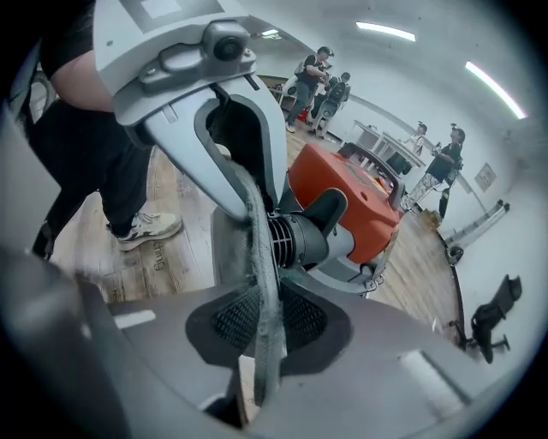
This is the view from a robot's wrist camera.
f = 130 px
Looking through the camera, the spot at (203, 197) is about 60 cm away.
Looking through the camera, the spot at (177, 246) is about 42 cm away.
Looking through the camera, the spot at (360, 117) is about 282 cm away.
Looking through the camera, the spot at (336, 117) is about 336 cm away.
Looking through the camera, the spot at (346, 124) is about 322 cm away.
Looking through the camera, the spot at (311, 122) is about 381 cm away.
